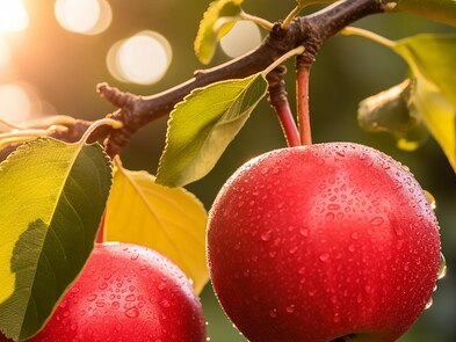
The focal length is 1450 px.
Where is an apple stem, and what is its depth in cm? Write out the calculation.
Location: (305, 87)
Edges: (302, 143), (309, 37)
Size in pixels = √((309 − 302)² + (143 − 37)²) = 106 px
Actual size ≈ 3.5 cm
Depth = focal length × actual size / size in pixels = 1450 × 3.5 / 106 = 47.9 cm
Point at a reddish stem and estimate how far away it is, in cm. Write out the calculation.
Location: (282, 106)
Edges: (273, 70), (292, 145)
Size in pixels = √((292 − 273)² + (145 − 70)²) = 77 px
Actual size ≈ 2.7 cm
Depth = focal length × actual size / size in pixels = 1450 × 2.7 / 77 = 50.8 cm
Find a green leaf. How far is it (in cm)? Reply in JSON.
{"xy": [36, 231], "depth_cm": 42.9}
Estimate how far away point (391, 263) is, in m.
0.45
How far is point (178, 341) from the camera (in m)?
0.48
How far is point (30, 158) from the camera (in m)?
0.44
